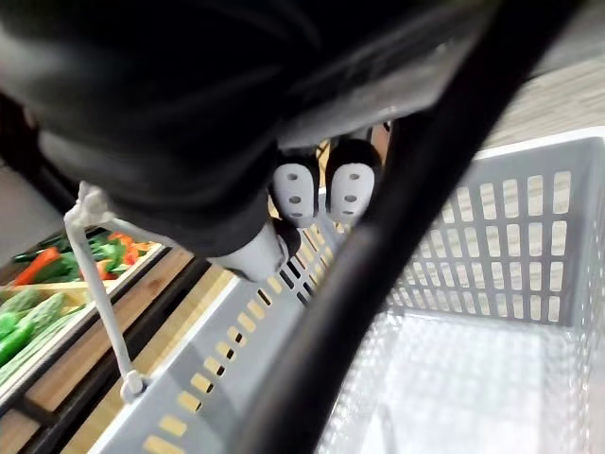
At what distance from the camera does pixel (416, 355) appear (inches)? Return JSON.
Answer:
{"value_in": 12.1}
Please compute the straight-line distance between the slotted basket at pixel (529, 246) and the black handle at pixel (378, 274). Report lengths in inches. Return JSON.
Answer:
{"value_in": 9.9}
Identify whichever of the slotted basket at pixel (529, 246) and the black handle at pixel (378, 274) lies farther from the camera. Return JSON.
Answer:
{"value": "slotted basket"}
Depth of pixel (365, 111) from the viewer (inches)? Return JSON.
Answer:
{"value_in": 2.5}
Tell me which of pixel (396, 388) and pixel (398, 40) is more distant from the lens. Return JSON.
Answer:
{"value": "pixel (396, 388)"}
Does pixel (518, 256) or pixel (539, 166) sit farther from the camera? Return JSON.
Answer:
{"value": "pixel (518, 256)"}
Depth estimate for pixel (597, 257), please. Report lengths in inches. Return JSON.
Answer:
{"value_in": 7.3}
